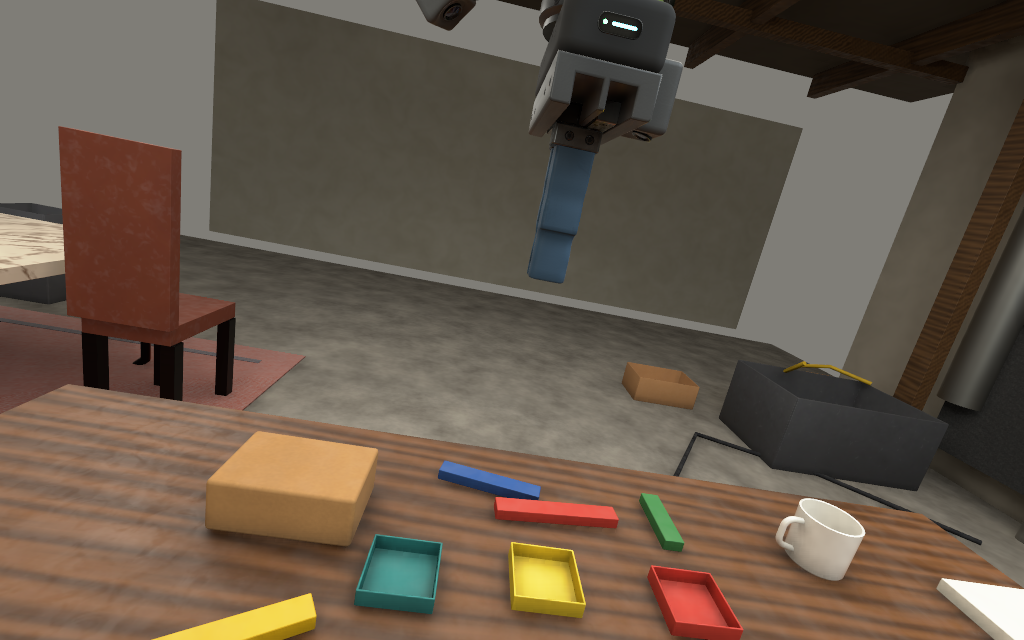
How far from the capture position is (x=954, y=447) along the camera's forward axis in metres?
3.065

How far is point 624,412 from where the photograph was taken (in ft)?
10.886

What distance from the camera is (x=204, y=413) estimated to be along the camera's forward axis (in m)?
0.896

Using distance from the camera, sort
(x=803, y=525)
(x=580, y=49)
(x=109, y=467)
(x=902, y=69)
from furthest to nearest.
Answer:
(x=902, y=69) → (x=803, y=525) → (x=109, y=467) → (x=580, y=49)

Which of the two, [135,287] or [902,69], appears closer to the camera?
[135,287]

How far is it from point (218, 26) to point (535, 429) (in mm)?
7162

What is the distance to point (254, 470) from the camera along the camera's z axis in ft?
2.117

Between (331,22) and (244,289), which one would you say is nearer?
(244,289)

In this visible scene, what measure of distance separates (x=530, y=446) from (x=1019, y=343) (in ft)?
10.177

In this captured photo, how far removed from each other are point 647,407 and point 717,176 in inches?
199.44

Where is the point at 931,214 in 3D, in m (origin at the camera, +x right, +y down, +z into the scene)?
(3.511, -0.883, 3.795)

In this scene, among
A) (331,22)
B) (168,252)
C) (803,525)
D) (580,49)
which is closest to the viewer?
(580,49)

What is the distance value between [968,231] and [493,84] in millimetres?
5615

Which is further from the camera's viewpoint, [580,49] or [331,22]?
[331,22]

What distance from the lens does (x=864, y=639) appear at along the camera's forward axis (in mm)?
672

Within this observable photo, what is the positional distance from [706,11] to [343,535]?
4301 mm

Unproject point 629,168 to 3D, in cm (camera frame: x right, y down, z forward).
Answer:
(180.3, -232.5, 695.8)

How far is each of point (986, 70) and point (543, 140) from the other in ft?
15.244

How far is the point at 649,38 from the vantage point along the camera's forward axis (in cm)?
19.0

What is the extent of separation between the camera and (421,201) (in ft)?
22.769

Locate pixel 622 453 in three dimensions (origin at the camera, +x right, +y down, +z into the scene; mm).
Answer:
(661, 799, 2713)

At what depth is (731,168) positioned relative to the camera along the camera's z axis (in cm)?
702.8

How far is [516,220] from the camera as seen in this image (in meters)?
7.080
